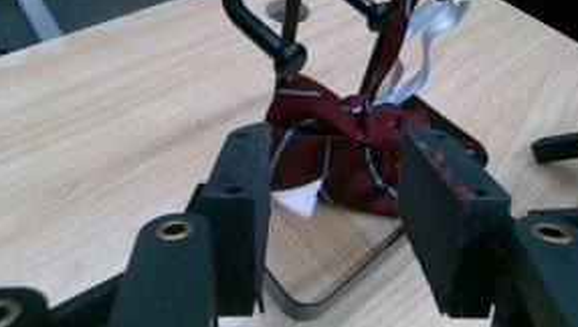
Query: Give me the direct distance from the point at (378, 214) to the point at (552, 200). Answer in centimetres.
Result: ~15.2 cm.
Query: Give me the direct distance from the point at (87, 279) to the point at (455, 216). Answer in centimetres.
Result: ~26.9 cm.
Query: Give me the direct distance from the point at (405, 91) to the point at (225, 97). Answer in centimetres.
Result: ~17.7 cm.
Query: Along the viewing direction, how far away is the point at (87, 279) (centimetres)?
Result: ~28.4 cm.
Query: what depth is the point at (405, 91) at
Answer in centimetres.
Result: ~27.3 cm.
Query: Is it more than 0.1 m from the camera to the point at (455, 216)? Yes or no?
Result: No.
